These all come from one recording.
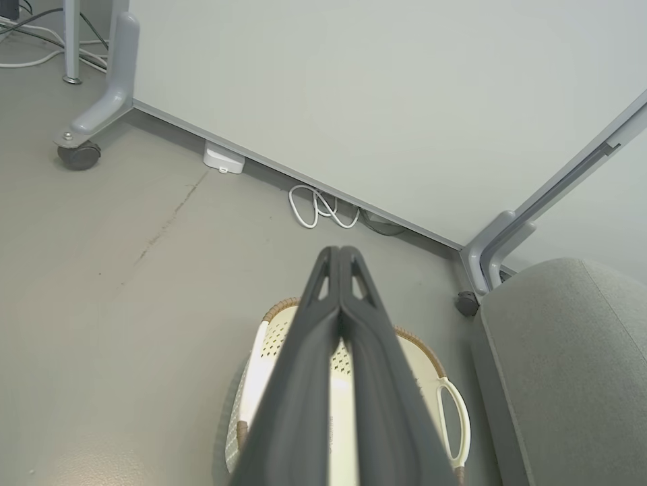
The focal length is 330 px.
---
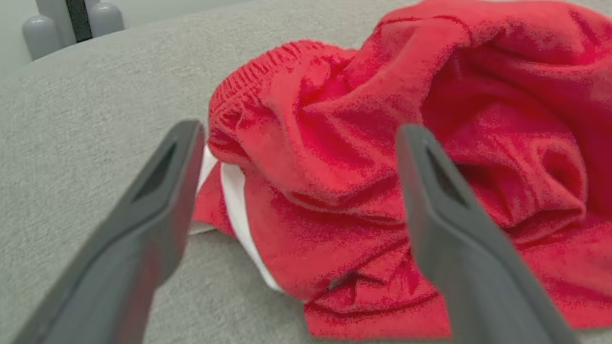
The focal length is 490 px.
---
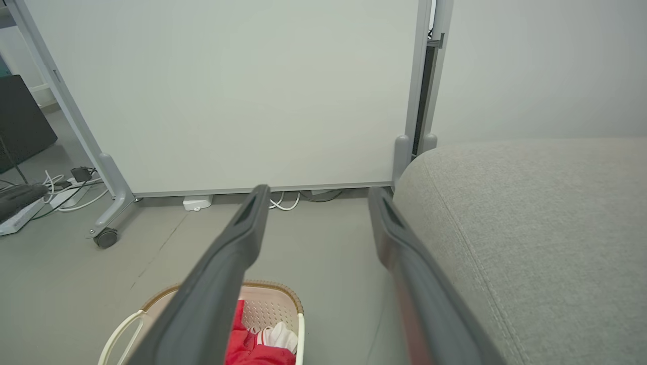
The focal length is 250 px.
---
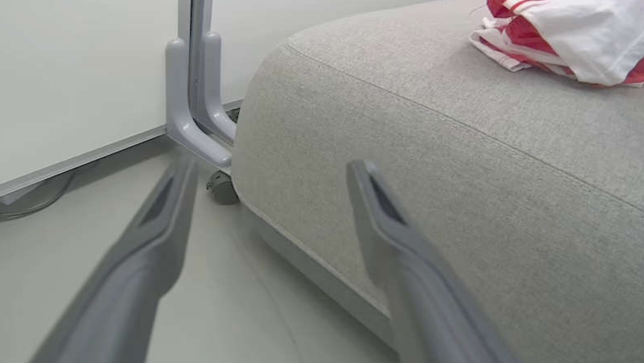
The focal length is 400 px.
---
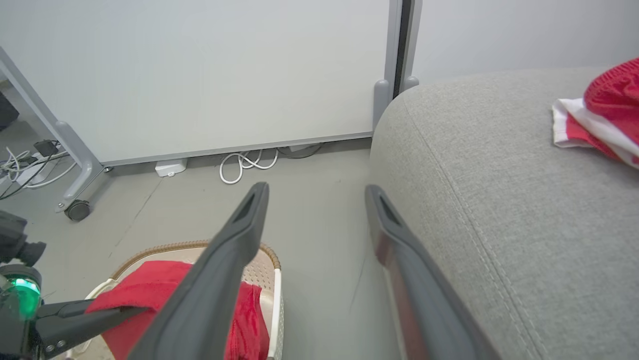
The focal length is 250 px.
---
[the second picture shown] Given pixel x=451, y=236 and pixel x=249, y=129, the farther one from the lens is pixel x=249, y=129.
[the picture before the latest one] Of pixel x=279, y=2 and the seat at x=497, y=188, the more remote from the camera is pixel x=279, y=2.
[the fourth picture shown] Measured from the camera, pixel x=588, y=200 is 30 cm away.
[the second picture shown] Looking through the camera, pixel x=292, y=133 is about 16 cm away.
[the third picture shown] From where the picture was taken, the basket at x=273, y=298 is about 45 cm away.
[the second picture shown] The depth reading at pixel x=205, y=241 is 21 cm.
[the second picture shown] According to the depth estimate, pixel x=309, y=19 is 36 cm from the camera.
